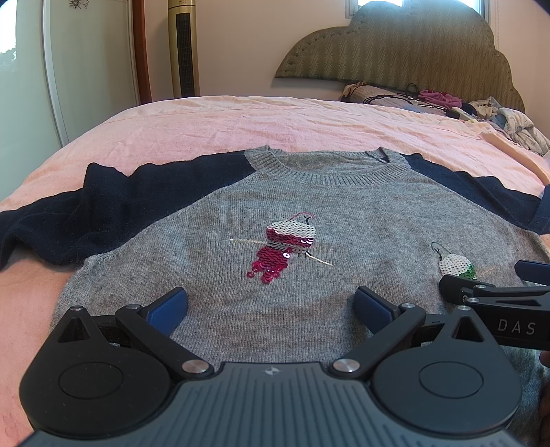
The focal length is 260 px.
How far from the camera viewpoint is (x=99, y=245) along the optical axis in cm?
16.2

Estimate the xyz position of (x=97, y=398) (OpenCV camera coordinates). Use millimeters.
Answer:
(-40, 38, 41)

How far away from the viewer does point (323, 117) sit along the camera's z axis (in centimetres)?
45.3

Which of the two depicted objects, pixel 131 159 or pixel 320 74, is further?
pixel 320 74

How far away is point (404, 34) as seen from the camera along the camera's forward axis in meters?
0.999

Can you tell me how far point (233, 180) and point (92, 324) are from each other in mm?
182

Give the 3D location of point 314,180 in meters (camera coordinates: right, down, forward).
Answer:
(0.041, -0.047, 0.235)

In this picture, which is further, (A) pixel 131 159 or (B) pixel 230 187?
(A) pixel 131 159

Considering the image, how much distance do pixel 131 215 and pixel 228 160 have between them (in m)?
0.115

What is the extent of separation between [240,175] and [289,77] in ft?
4.122

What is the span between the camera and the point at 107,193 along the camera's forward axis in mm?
193

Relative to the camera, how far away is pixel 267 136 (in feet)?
1.171

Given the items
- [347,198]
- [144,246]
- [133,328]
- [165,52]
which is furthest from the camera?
[165,52]

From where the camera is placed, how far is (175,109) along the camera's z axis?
1.688 ft

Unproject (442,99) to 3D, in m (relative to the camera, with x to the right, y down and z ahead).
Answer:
(0.970, -0.740, 1.083)

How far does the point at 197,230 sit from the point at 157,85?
145.3 centimetres

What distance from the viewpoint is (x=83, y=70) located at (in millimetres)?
679

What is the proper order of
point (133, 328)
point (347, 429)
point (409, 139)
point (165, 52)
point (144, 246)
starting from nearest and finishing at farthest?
1. point (347, 429)
2. point (133, 328)
3. point (144, 246)
4. point (409, 139)
5. point (165, 52)

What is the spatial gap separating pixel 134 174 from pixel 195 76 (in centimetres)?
108.0

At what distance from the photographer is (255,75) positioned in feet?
3.981

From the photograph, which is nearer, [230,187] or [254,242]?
[254,242]

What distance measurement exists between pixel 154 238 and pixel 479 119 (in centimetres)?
152.0

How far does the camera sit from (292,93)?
128.5 centimetres
